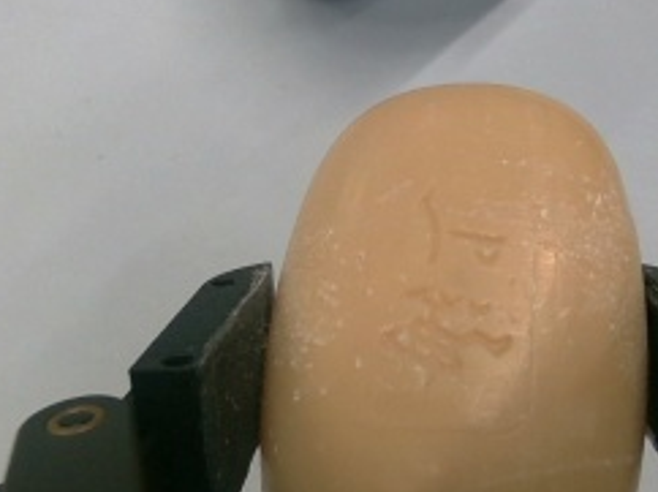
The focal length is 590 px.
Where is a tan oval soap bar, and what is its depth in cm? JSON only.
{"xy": [458, 362], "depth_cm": 7.5}
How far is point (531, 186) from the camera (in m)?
0.084
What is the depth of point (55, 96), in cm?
20.0
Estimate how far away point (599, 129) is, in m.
0.209
